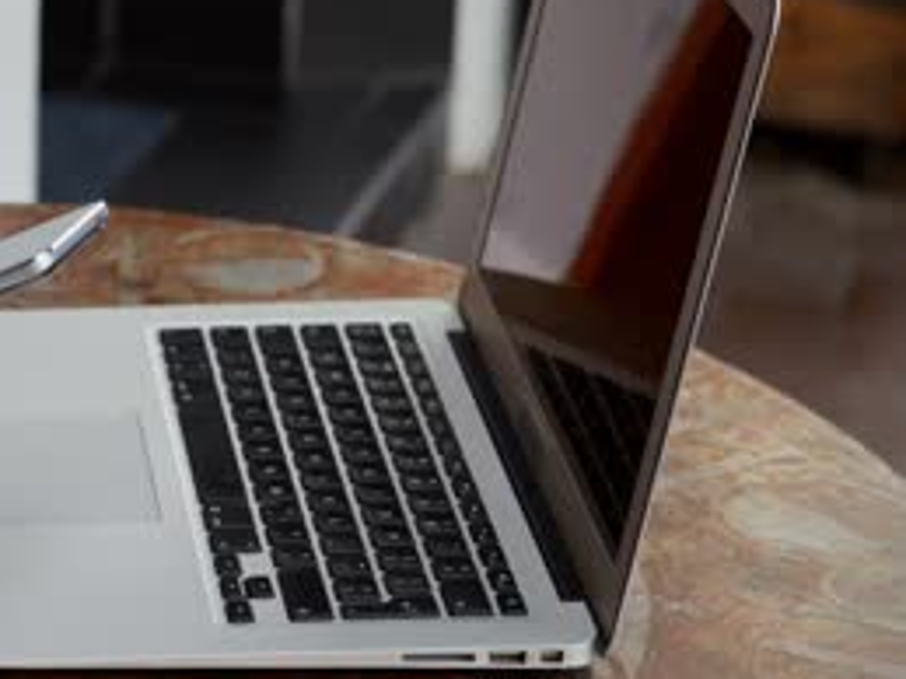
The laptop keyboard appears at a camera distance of 1.40 m.
